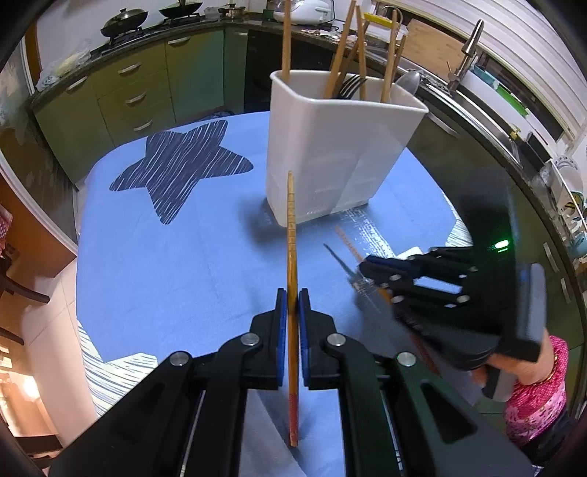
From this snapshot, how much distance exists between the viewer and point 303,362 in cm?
7.3

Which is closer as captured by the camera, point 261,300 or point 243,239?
point 261,300

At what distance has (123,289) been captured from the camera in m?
0.19

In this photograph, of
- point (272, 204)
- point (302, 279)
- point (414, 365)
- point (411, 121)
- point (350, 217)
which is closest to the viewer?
point (414, 365)

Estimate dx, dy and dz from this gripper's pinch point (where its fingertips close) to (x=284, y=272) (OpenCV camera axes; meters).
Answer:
(-0.007, -0.003, 0.103)

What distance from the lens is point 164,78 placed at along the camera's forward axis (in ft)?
3.15

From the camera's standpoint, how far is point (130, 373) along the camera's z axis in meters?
0.15

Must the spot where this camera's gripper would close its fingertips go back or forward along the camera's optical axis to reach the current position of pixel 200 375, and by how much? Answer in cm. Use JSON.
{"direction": "back", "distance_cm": 6.7}

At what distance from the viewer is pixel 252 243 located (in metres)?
0.24

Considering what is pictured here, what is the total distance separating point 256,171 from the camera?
29.8 centimetres

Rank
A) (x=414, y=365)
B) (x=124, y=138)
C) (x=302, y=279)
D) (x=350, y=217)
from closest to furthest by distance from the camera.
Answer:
(x=414, y=365) → (x=302, y=279) → (x=350, y=217) → (x=124, y=138)

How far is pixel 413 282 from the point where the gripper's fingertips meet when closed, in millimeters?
104

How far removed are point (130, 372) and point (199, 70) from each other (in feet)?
5.34

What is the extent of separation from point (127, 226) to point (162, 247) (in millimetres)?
66

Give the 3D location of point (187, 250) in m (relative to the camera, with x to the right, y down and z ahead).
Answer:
(-0.113, 0.011, 0.229)

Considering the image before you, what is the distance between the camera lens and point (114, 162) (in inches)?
10.98

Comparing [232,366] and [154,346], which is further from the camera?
[154,346]

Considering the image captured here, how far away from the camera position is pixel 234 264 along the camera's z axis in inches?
9.02

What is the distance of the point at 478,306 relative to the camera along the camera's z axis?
3.83 inches

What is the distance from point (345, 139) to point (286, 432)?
10.29 inches

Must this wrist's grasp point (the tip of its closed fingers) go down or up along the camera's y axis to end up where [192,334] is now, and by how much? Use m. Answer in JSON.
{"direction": "down", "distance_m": 0.055}

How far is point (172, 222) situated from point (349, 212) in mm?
221

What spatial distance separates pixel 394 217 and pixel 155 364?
34.3 cm

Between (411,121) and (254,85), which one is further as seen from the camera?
(254,85)

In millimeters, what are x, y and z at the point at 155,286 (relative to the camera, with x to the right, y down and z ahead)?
(-143, 47, 203)

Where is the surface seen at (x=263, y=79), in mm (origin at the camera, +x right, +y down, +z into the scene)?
(-158, -906, 1026)

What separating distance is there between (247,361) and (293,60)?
45.08 inches
